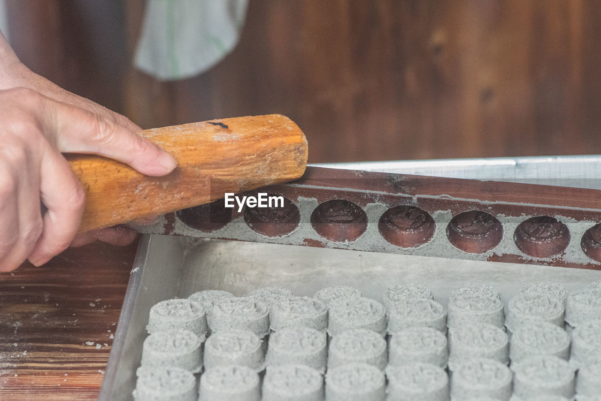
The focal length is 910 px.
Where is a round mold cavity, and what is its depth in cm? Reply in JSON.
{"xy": [406, 226], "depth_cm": 56.0}
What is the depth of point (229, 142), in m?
0.51
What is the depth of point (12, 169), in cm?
42.3
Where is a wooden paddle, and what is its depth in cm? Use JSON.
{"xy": [195, 170], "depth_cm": 50.3}
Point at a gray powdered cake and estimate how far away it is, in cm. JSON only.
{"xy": [173, 350], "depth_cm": 46.8}
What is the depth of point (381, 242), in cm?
55.7
